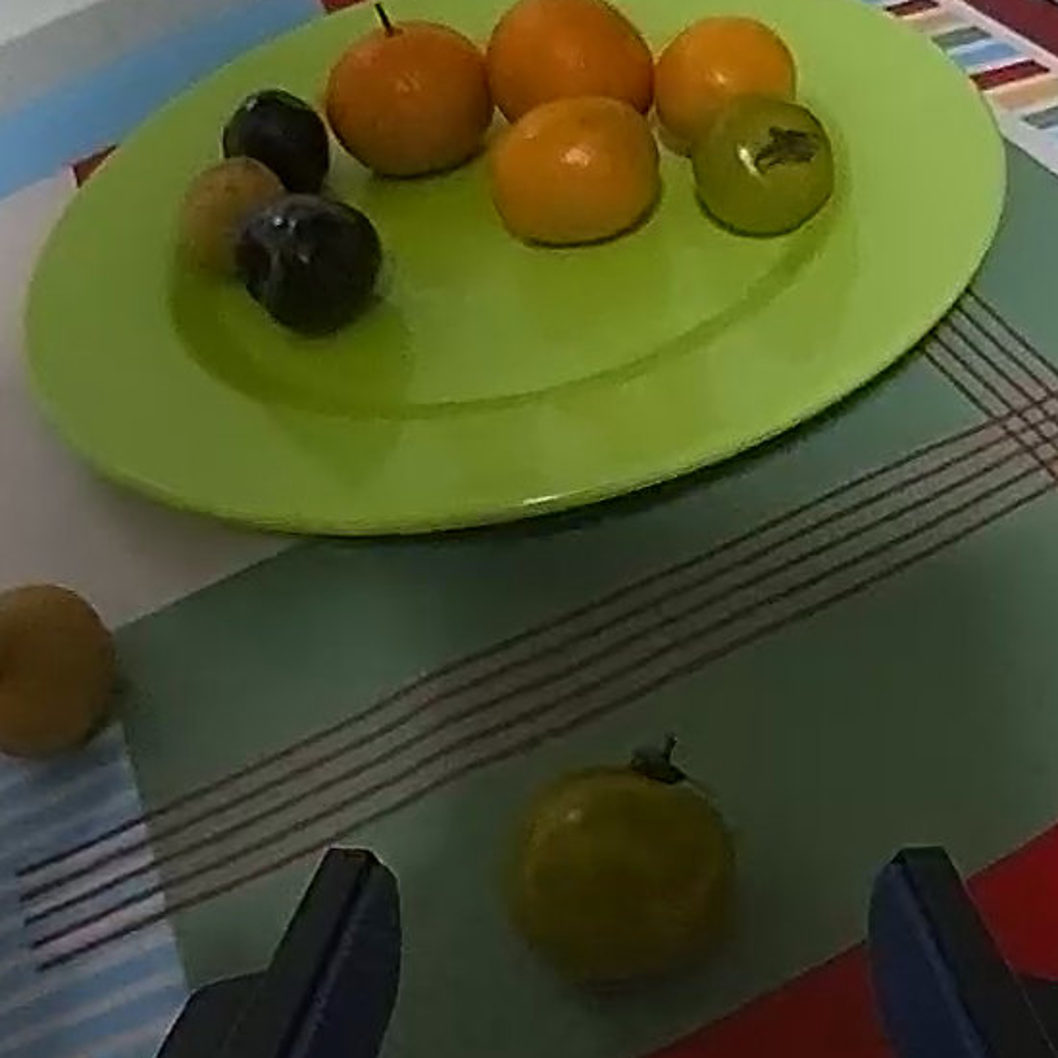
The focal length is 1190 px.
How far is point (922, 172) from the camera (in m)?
0.233
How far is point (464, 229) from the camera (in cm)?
26.0
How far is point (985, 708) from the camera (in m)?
0.171
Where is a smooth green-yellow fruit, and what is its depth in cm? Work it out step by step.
Location: (624, 866)
Edge pixels: (507, 911), (736, 839)
Apparent size = √((736 − 507)² + (911 − 839)²) = 240 px
Real size ≈ 3.0 cm
Distance = focal length × real size ÷ apparent size = 1190 × 3.0 ÷ 240 = 14.9 cm
